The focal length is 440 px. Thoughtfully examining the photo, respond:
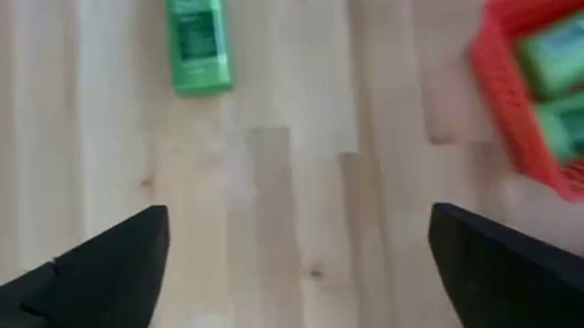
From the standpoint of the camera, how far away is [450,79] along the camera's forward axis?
0.929 feet

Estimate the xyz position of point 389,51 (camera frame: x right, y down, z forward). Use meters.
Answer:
(0.062, -0.073, 0.283)

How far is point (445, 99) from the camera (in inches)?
11.11

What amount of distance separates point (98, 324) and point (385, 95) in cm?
24.0

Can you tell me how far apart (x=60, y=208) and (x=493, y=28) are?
0.888ft

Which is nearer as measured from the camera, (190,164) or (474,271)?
(474,271)

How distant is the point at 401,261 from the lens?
27.4 cm

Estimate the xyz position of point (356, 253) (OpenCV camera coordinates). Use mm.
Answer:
(40, 55, 273)

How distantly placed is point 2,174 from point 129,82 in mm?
101

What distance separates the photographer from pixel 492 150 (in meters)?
0.28

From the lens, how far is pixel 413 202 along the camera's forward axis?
27.7 cm

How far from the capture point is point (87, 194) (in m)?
0.27

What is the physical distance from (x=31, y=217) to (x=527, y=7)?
32.0cm

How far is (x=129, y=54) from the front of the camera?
275 millimetres

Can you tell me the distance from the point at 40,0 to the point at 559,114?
32.8 centimetres

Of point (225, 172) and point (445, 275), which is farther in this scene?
point (225, 172)

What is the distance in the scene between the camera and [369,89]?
0.920ft

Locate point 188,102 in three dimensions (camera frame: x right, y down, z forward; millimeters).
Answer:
(-67, -39, 275)

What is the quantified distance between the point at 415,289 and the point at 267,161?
12.1 cm

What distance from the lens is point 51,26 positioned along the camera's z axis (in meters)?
0.27

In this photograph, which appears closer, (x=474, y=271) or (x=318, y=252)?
(x=474, y=271)
